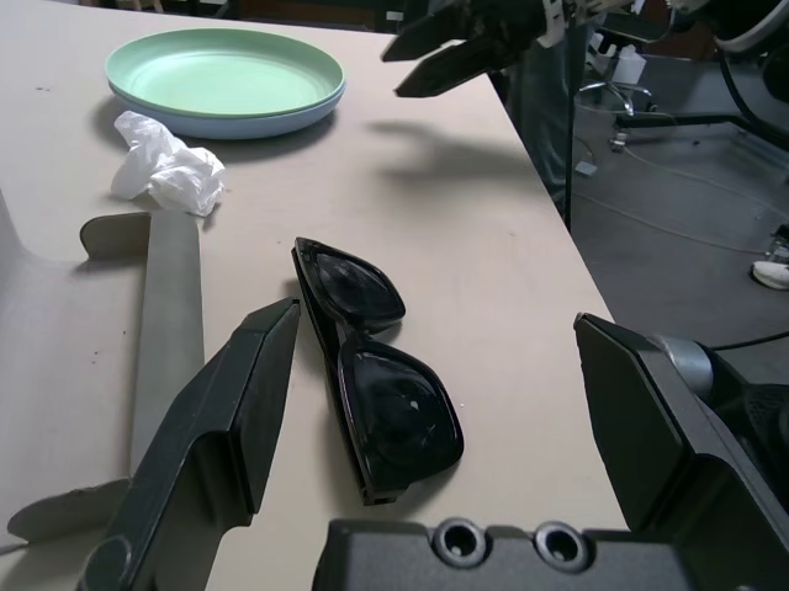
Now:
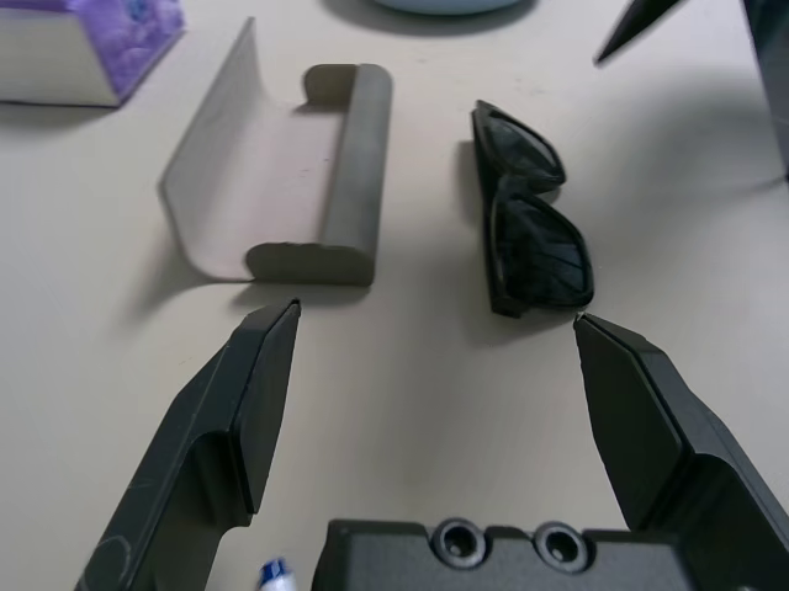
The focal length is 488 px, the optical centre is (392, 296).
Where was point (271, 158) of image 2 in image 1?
[47, 341]
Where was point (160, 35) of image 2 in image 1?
out of view
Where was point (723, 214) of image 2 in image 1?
[552, 316]
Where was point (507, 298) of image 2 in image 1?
[379, 485]
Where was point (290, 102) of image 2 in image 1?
[68, 261]
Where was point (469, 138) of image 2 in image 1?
[293, 275]
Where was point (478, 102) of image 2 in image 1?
[298, 240]
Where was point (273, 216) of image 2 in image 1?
[56, 427]
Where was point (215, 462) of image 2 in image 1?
on the gripper
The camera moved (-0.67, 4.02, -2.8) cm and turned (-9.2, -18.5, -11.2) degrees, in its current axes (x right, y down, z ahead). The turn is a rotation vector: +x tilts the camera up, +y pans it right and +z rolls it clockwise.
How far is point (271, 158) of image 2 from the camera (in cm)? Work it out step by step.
Match in image 1: (47, 341)
Lens distortion: small
Without the rotation = (47, 341) rotated by (9.2, 18.5, 11.2) degrees = (248, 217)
Shift in y = 217 - 158 = 59 px
Pixels from centre = 217 - 296 = -79 px
Depth = (focal length * move down - pixels from centre * move ahead) / shift = (488 * 4.02 - (-79) * (-2.8)) / 59 = (1961.76 - 221.2) / 59 = 1740.56 / 59 = 29.5 cm
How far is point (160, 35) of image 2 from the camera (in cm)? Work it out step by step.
Match in image 1: out of view, so can't triangulate
Depth by eye ~ 35.8 cm
